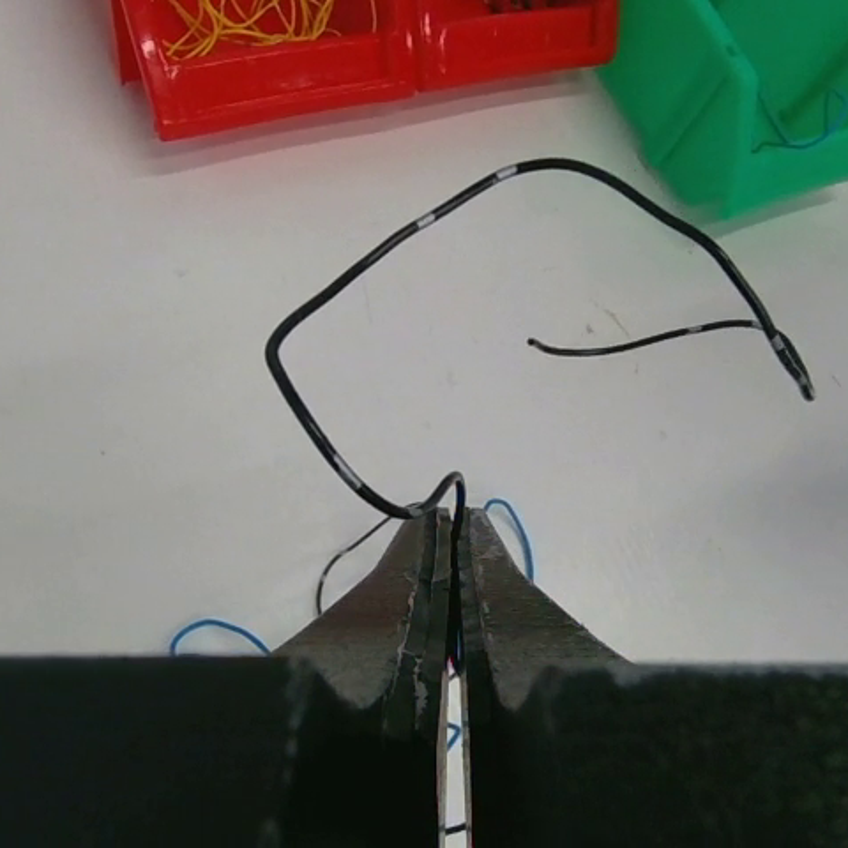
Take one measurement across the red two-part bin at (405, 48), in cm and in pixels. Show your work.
True span ~ 20.5 cm
Edges: (121, 70), (550, 70)
Span in pixels = 550 - 121 = 429 px
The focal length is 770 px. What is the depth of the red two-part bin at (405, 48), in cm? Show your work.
Distance = focal length * true span / span in pixels = 770 * 20.5 / 429 = 36.8 cm
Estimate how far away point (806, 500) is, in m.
0.365
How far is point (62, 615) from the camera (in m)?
0.263
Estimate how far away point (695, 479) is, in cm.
35.2
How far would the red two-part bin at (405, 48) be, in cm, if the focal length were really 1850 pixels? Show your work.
Distance = focal length * true span / span in pixels = 1850 * 20.5 / 429 = 88.4 cm
